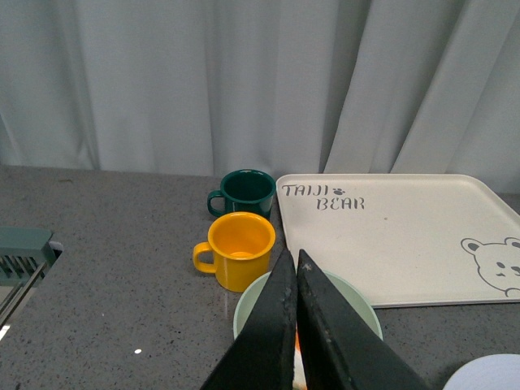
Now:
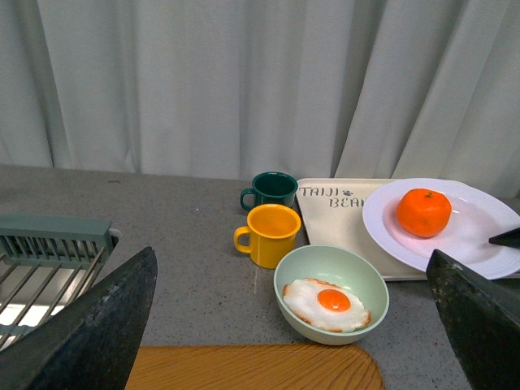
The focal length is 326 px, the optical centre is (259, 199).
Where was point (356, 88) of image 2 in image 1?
[348, 67]
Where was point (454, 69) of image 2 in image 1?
[469, 41]
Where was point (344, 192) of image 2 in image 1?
[335, 191]
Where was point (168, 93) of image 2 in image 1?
[121, 74]
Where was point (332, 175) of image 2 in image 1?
[321, 170]
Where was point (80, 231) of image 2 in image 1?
[13, 245]
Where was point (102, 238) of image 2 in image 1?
[40, 253]
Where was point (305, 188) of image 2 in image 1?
[289, 186]
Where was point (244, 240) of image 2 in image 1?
[207, 258]
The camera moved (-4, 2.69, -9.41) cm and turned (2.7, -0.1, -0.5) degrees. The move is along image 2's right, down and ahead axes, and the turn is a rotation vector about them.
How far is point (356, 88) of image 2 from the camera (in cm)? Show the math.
Match in image 1: (348, 67)
Lens distortion: small
Without the rotation = (348, 67) rotated by (-2.7, 0.1, 0.5) degrees = (348, 85)
Disparity in x = 348 − 356 = -8 px, too small to triangulate
Depth by eye ≈ 58.7 cm
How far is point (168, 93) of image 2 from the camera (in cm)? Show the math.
Match in image 1: (121, 74)
Lens distortion: small
Without the rotation = (121, 74) rotated by (-2.7, 0.1, 0.5) degrees = (125, 90)
Disparity in x = 125 − 168 = -43 px
Pixels from centre = 125 − 259 = -134 px
Depth = (focal length × move right − pixels from centre × move ahead) ÷ disparity = (326 × (-4) − (-134) × (-9.41)) ÷ (-43) = (-1304 − 1260.94) ÷ (-43) = -2564.94 ÷ (-43) = 59.6 cm
